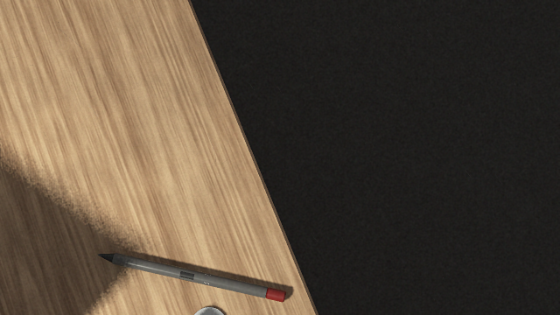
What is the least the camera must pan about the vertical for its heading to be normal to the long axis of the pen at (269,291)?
13°
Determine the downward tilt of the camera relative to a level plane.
78°
